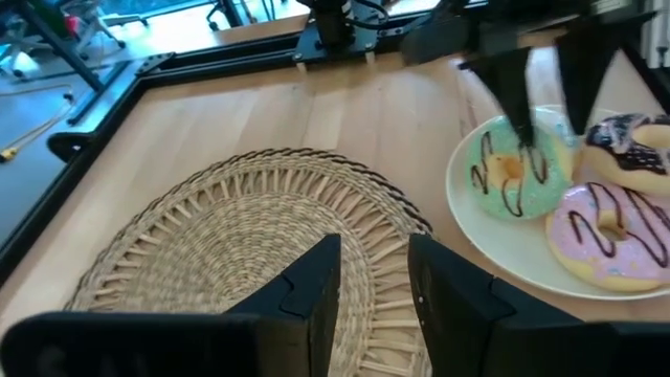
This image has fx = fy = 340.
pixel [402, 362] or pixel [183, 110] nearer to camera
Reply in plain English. Of pixel [402, 362] and pixel [183, 110], the shallower in depth is pixel [402, 362].
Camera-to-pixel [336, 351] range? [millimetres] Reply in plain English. In camera coordinates, pixel [336, 351] has a depth of 276 mm.
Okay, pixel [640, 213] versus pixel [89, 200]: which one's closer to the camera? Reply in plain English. Between pixel [640, 213] and pixel [89, 200], the one that comes first in depth is pixel [640, 213].
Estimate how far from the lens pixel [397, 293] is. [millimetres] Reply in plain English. The distance between the lens and pixel [397, 293] is 295 mm.
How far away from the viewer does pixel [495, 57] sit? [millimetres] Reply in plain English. The distance between the lens and pixel [495, 57] is 232 mm.
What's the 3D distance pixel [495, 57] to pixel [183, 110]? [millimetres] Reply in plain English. Going straight from pixel [495, 57] to pixel [183, 110] covers 490 mm.
